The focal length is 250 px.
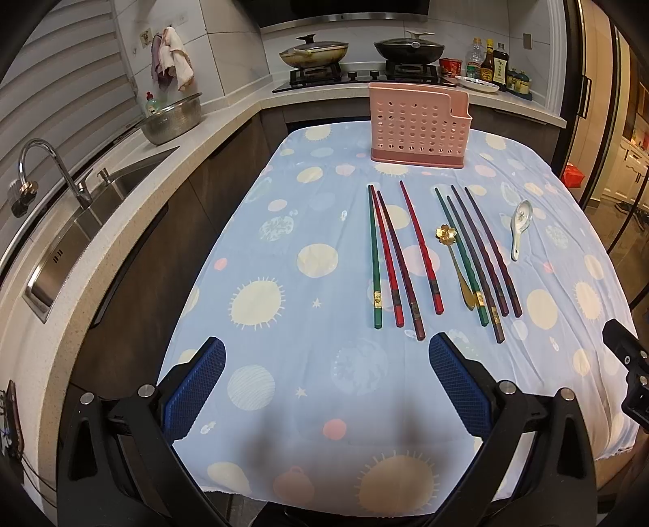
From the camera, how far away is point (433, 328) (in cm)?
22.4

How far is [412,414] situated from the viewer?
17.5 centimetres

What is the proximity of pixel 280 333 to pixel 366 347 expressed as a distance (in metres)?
0.086

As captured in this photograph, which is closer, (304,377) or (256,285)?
(304,377)

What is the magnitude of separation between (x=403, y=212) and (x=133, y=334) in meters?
0.518

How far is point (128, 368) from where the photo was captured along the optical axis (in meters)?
0.329

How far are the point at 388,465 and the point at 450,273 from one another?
0.212 meters

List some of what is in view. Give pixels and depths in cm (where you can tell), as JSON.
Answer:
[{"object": "steel bowl", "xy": [172, 120], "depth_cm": 62.2}, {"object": "gold flower-head spoon", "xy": [454, 263], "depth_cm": 27.0}, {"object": "white ceramic spoon", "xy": [519, 228], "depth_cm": 28.9}, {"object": "pink perforated utensil holder", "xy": [418, 130], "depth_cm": 37.0}, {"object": "sink", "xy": [81, 227]}]

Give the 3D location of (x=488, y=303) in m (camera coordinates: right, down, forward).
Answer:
(0.177, 0.044, 0.227)

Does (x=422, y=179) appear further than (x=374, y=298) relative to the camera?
Yes

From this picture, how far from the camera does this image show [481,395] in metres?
0.062

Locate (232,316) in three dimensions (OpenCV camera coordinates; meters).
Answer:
(-0.104, 0.060, 0.262)

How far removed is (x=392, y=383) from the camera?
0.197 metres

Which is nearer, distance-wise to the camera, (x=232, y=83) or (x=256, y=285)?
(x=256, y=285)

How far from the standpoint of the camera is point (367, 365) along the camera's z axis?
211 mm

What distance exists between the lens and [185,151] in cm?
51.9

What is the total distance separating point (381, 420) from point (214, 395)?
0.523 ft

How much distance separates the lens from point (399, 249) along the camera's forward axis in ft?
0.960
